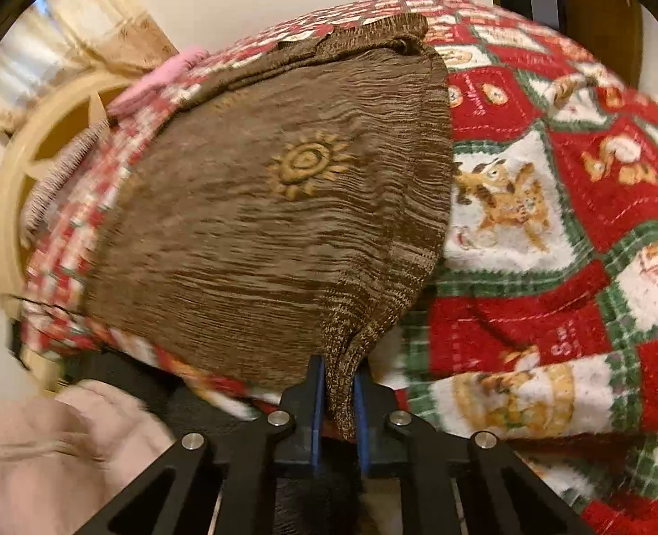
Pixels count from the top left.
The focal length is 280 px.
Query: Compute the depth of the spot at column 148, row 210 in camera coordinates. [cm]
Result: 22.4 centimeters.
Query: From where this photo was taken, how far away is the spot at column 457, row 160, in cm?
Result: 12.7 centimeters.
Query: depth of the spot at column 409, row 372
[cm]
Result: 9.9 centimeters.
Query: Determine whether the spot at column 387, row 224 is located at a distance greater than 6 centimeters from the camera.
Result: Yes.
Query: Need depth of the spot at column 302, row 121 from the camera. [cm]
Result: 18.9 centimeters.
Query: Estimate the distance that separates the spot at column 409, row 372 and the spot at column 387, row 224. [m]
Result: 0.064 meters.
